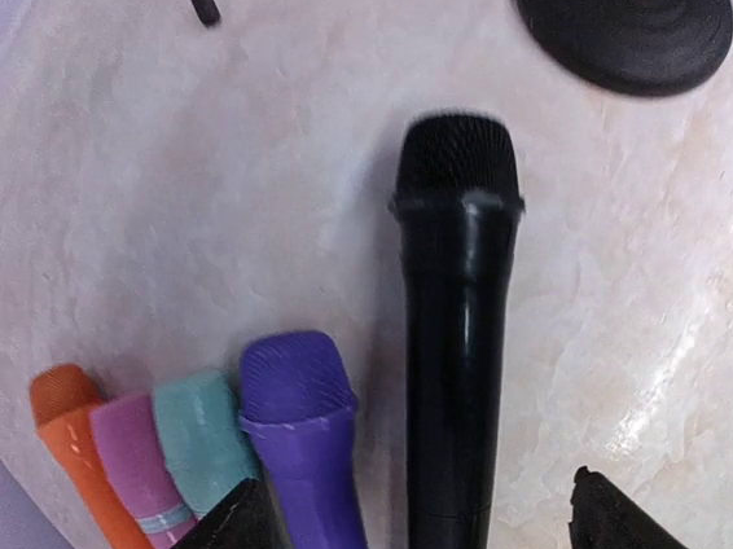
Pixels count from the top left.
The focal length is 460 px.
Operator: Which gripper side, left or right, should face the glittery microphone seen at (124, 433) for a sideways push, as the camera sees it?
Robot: left
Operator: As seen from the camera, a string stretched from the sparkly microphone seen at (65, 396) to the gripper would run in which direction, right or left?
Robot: right
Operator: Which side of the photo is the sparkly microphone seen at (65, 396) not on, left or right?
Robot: right
